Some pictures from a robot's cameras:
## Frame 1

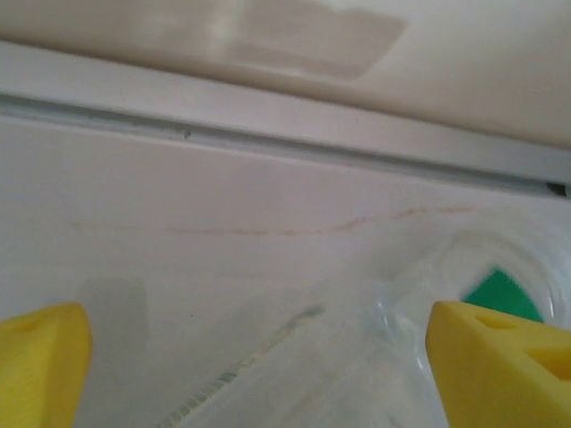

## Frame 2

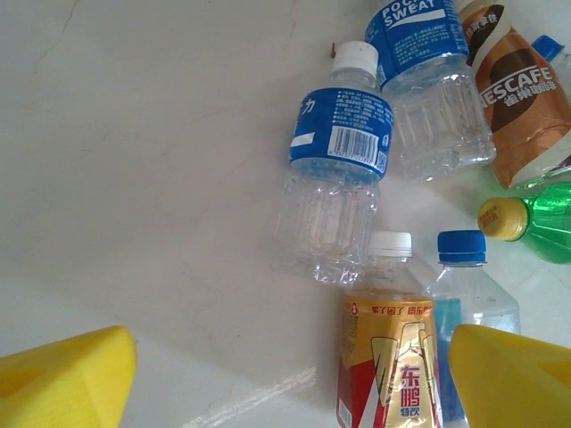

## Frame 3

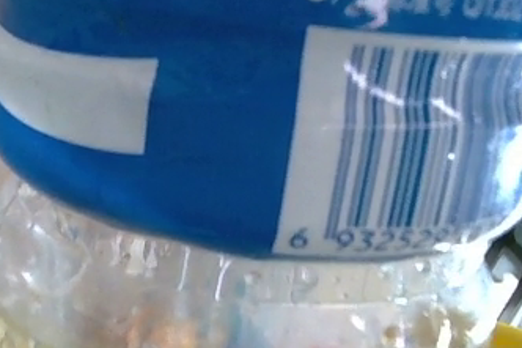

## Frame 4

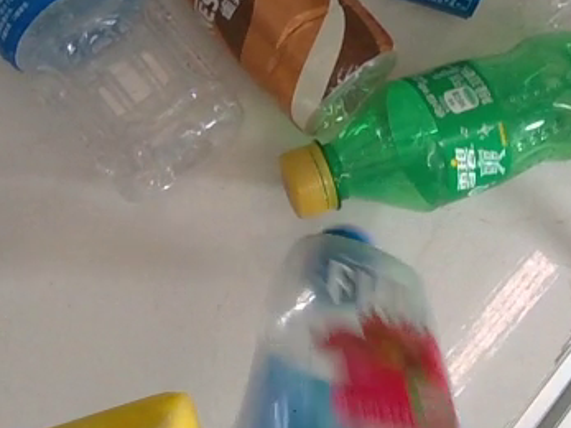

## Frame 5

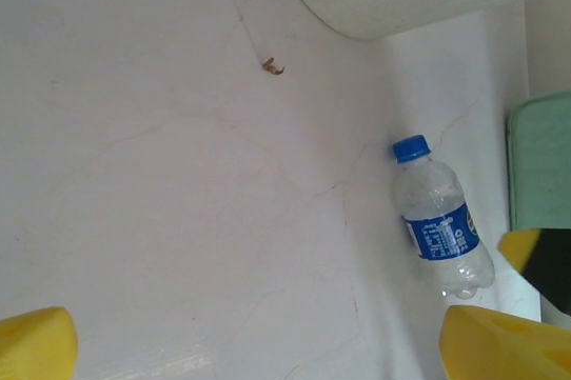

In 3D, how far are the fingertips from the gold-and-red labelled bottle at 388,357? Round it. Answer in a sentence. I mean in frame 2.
The gold-and-red labelled bottle at 388,357 is located 13 centimeters from the end effector's fingertips.
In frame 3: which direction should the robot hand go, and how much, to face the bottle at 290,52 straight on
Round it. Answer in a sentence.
Lining the jaws up with the bottle at 290,52 requires a translation of 1 centimeter right and 5 centimeters up.
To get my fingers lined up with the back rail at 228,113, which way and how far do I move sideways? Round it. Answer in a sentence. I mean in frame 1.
The left/right gap between the gripper fingers and the back rail at 228,113 measures 1 centimeter left.
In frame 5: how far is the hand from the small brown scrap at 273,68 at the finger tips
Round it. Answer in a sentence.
The straight-line distance between the gripper tips and the small brown scrap at 273,68 is 25 centimeters.
